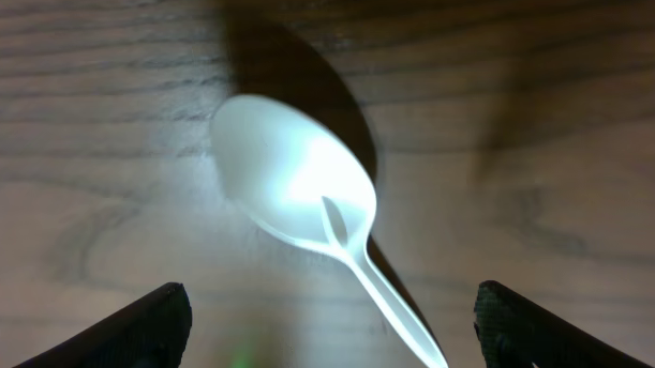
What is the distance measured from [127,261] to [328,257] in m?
0.079

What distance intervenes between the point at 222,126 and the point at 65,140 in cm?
5.1

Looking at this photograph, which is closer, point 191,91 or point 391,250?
point 191,91

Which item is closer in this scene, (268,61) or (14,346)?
(268,61)

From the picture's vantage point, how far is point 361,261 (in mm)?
126

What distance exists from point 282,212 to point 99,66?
63mm

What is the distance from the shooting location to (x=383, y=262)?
13.1cm

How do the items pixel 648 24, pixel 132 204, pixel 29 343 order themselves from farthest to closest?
1. pixel 29 343
2. pixel 132 204
3. pixel 648 24

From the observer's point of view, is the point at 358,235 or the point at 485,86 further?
the point at 358,235

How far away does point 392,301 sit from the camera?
142 mm

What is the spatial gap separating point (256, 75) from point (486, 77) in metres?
0.061

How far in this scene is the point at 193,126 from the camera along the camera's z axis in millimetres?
101

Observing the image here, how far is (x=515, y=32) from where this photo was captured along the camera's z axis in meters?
0.085

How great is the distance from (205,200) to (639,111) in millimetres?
131

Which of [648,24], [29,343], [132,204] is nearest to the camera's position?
[648,24]

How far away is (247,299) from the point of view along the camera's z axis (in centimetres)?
14.6

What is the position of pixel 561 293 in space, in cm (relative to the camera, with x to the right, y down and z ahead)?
(9.4, 4.4, 13.9)

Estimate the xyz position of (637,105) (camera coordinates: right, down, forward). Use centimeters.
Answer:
(8.5, -2.2, 9.5)

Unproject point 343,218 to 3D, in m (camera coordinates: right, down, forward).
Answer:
(0.005, 0.011, 0.108)

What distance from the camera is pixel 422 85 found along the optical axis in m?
0.093

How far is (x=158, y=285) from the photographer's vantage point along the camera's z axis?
0.142 m

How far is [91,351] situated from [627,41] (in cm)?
13.5

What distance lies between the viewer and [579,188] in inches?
4.35
